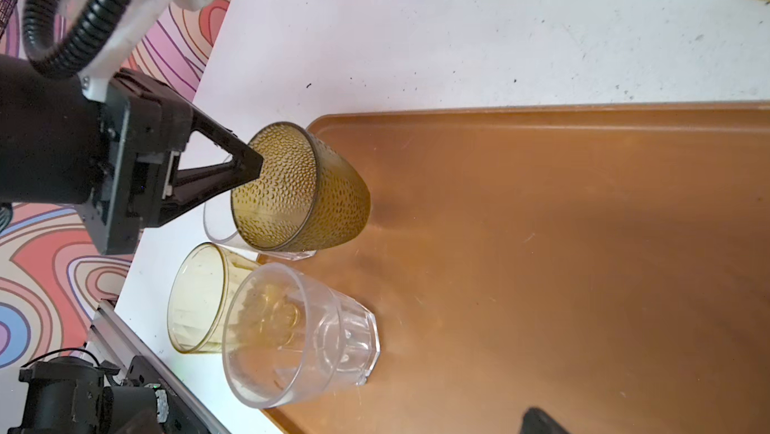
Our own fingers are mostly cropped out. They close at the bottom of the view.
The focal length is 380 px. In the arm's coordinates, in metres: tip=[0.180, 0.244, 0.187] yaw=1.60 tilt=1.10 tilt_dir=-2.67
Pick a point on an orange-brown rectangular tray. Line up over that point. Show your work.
Orange-brown rectangular tray: at (629, 269)
Going straight down, the gripper lands at: (523, 423)
Error right in the image ~ 0.071 m
Error up in the image ~ 0.069 m
Image right, in the arm's axes = (cos(yaw), sin(yaw)) = (cos(1.60), sin(1.60)) = (-0.029, 1.000)
Image up, in the arm's axes = (-sin(yaw), cos(yaw)) = (-1.000, -0.029)
Move = error right * image right + error up * image up = 0.071 * (-0.029, 1.000) + 0.069 * (-1.000, -0.029) = (-0.071, 0.069) m
New position = tip + move = (0.180, 0.244) + (-0.071, 0.069) = (0.109, 0.313) m
Length of the move = sqrt((-0.071)**2 + 0.069**2) = 0.099 m
Already lined up (within 0.02 m)? 0.099 >= 0.02, so no
